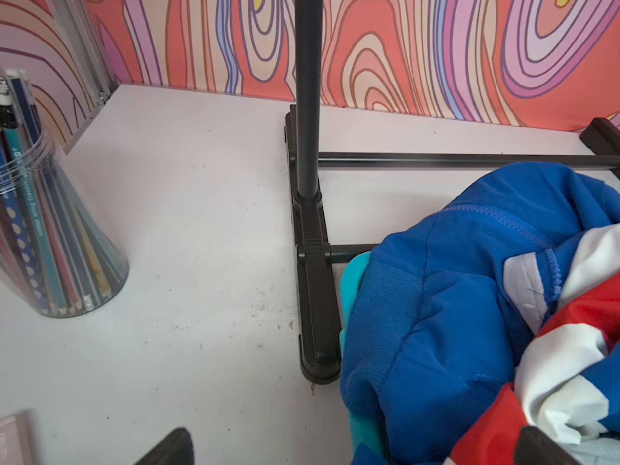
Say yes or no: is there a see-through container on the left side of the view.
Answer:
Yes, there is a see-through container on the left.
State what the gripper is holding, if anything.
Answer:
Nothing
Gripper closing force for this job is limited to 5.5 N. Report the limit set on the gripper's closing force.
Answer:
The closing force is limited to 5.5 N.
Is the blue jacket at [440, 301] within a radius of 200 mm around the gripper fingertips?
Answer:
yes
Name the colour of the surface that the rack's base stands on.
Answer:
White
